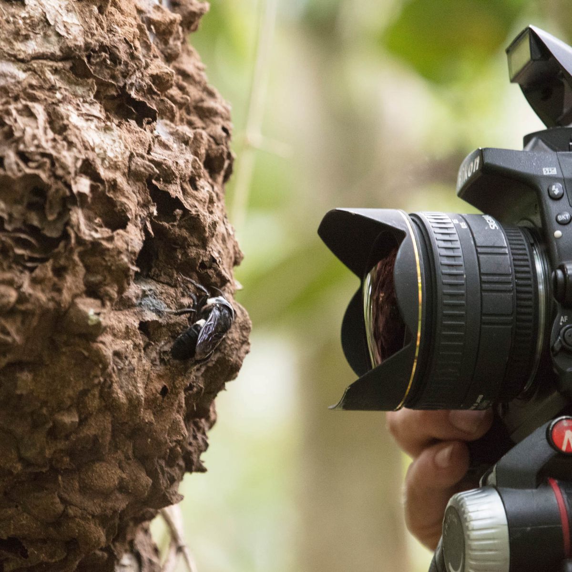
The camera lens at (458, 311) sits 39 centimeters from the camera.
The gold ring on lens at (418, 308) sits 39 centimeters from the camera.
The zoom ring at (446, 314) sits 39 centimeters from the camera.
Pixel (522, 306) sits 40 centimeters from the camera.
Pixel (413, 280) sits 39 centimeters from the camera.
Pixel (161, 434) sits 36 centimeters from the camera.
